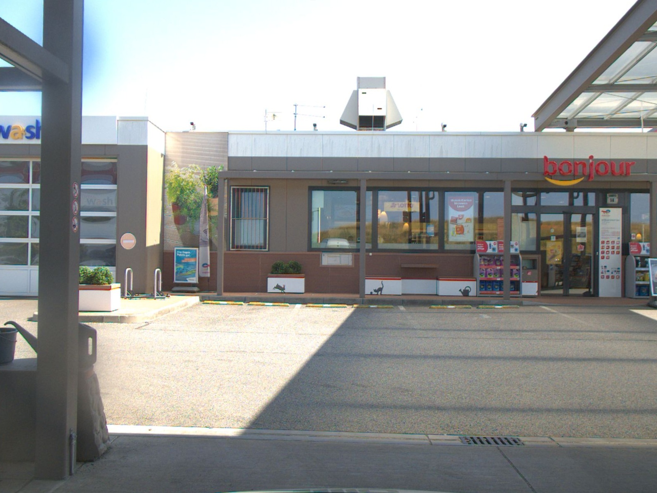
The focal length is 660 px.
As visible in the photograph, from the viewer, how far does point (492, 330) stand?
12.2 m

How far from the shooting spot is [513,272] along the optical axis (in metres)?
18.3

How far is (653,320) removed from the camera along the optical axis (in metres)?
13.7

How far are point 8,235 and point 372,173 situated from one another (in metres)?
11.3

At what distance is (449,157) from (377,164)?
200 centimetres

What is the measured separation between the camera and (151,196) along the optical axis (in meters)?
17.3

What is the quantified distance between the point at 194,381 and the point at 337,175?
10324 mm

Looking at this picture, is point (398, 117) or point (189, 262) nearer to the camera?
point (189, 262)

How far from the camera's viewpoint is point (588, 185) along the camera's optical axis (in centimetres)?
1859

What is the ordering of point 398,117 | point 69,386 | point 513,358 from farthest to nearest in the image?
1. point 398,117
2. point 513,358
3. point 69,386

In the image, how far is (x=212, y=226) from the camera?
18.6 m

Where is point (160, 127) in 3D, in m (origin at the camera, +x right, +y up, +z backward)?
(-4.64, 3.14, -18.17)

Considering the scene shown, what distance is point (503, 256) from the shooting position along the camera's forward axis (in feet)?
60.3

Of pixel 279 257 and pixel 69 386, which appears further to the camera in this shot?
pixel 279 257

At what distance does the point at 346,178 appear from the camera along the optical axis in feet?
55.9

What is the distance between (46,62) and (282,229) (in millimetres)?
14790

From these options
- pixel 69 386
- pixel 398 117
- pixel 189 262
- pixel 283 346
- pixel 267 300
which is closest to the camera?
pixel 69 386

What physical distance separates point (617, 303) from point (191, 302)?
10.6 metres

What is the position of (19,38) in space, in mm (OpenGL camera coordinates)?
(-1643, 1056, -3478)

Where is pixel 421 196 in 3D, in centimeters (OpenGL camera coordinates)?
(324, 165, -2312)

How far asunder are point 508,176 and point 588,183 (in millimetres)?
3077

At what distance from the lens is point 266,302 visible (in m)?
16.1

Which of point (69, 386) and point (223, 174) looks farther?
point (223, 174)
